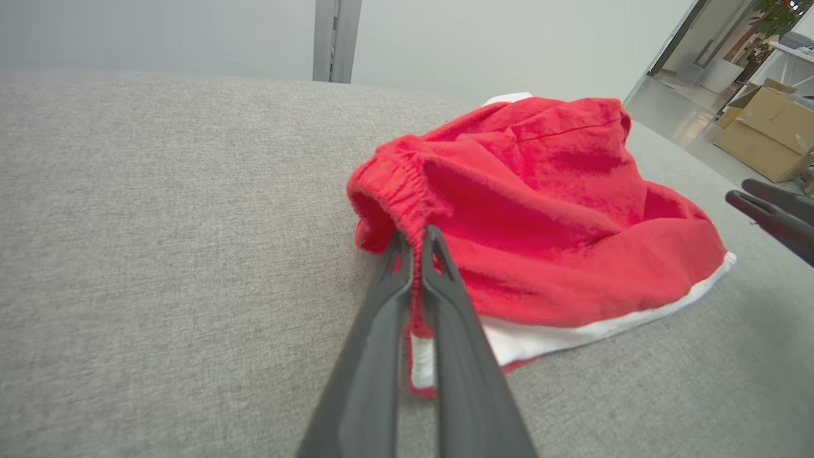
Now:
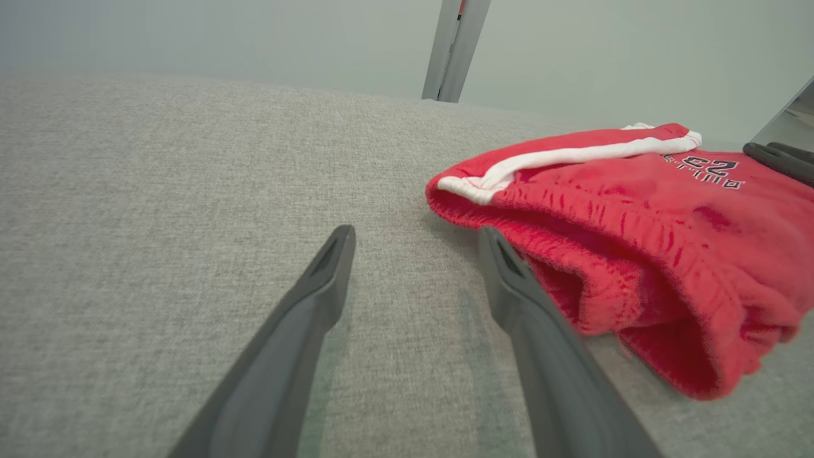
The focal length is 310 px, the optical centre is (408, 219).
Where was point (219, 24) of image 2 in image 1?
[84, 16]
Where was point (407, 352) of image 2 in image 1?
[207, 254]
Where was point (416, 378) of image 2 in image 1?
[210, 269]
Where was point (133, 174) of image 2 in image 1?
out of view
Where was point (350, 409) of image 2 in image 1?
[151, 291]
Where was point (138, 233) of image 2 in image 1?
out of view
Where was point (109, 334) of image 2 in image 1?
out of view
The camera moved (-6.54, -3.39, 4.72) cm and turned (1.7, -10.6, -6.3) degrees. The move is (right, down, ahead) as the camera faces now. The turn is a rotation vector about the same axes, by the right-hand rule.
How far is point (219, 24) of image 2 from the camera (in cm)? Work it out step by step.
In image 1: (84, 16)
Lens distortion: too large to triangulate
Depth by eye ≈ 42.0 cm
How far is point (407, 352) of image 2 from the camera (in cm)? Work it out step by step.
In image 1: (207, 254)
Lens distortion: small
Without the rotation = (207, 254) rotated by (-1.7, 10.6, 6.3) degrees = (277, 242)
Parallax in x = 277 − 407 = -130 px
Pixels from centre = 277 − 408 = -131 px
Depth = (focal length × move right − pixels from centre × move ahead) / parallax = (310 × (-6.54) − (-131) × 4.72) / (-130) = (-2027.4 − (-618.32)) / (-130) = -1409.08 / (-130) = 10.8 cm
